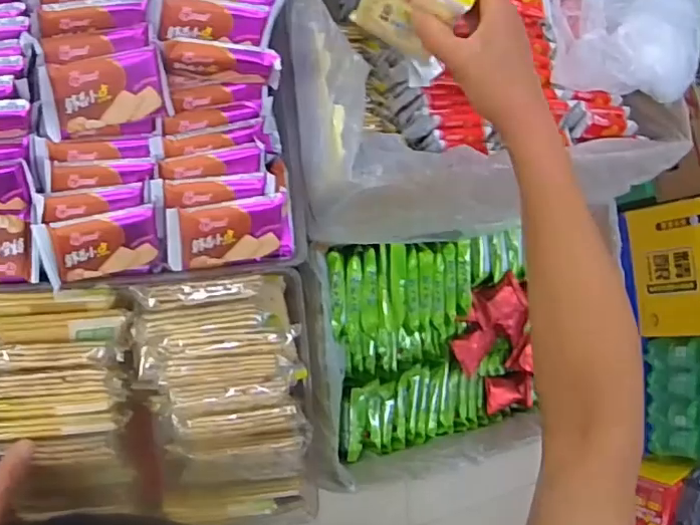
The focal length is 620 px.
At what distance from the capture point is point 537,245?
0.41 meters

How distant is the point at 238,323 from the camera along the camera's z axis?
49.5 cm

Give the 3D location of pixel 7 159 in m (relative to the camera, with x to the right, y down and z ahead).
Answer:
(-0.237, -0.071, 0.378)

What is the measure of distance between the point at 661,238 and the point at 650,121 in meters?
0.93

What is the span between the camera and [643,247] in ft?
5.08

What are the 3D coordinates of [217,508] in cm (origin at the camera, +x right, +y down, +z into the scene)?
(-11.0, 22.8, 52.8)

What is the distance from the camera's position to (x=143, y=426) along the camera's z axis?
0.52 metres

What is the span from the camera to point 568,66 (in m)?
0.60

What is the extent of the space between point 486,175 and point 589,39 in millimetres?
195

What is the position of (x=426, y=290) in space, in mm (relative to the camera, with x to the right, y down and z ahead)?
(80, 30, 638)

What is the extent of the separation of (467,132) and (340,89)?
178 millimetres

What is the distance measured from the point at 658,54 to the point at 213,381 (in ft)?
1.82

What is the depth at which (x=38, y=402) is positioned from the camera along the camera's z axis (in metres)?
0.43

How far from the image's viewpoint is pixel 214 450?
491mm

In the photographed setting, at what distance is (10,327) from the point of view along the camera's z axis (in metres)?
0.43

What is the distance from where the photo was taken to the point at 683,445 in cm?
145.8
